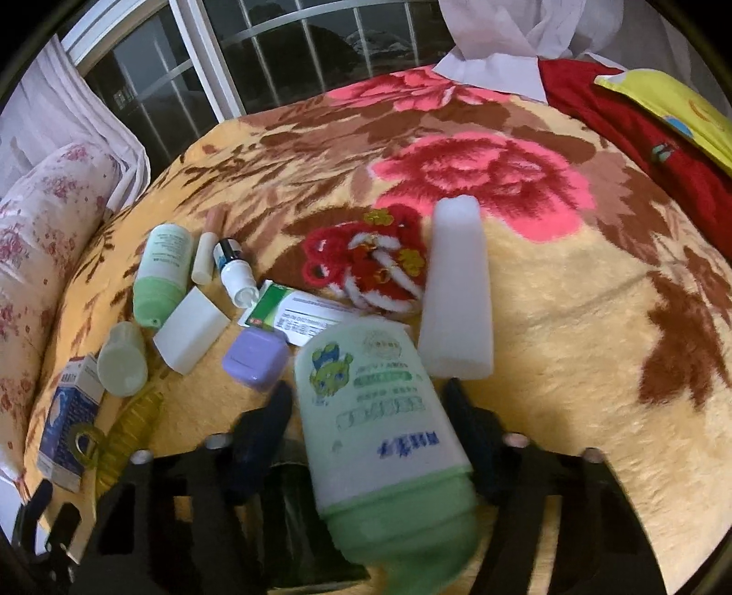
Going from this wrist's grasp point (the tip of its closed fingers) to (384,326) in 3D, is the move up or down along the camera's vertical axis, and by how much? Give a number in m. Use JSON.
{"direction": "up", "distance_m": 0.034}

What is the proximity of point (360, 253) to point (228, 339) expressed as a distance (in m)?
0.106

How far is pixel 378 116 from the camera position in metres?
0.311

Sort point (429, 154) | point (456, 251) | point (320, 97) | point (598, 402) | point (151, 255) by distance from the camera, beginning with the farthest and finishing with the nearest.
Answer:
point (320, 97), point (429, 154), point (151, 255), point (456, 251), point (598, 402)

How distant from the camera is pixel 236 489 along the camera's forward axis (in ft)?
0.192

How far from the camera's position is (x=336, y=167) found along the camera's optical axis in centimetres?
25.0

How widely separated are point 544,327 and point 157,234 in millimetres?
280

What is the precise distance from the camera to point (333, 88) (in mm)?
477

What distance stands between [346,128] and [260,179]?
0.441 ft

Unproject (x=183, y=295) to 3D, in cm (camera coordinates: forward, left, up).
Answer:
(18.3, 14.3, 1.7)

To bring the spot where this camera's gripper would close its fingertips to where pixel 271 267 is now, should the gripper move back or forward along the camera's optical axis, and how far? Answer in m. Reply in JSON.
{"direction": "forward", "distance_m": 0.066}

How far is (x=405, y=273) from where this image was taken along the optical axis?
13.2cm

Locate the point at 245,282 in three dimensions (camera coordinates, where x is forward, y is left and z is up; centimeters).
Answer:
(17.1, 8.0, 2.3)

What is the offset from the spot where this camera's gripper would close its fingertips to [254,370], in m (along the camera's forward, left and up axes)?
(0.004, 0.059, 0.009)

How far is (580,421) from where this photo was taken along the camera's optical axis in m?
0.082

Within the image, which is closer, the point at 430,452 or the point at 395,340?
the point at 430,452

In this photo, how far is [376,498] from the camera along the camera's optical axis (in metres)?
0.057

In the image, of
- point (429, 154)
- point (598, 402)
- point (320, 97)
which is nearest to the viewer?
point (598, 402)

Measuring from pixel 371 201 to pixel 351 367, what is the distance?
0.539 feet

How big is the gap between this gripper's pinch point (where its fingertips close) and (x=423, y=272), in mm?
65

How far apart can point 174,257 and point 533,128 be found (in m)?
0.411

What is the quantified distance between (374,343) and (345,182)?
7.43 inches

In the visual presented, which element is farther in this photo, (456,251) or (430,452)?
(456,251)

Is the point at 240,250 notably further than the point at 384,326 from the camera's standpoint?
Yes

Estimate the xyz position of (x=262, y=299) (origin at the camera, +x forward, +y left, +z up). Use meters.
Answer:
(0.176, 0.070, 0.012)

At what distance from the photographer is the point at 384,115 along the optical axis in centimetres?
31.1

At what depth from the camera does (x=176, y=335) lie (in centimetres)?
15.7
